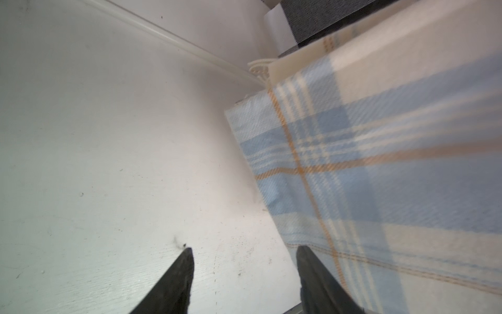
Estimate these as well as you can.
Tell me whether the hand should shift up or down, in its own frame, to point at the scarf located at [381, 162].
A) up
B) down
A

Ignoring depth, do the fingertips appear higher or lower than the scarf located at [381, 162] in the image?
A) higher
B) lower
B

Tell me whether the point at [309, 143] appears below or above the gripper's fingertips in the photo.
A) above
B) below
A

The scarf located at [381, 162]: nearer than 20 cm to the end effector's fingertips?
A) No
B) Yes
B

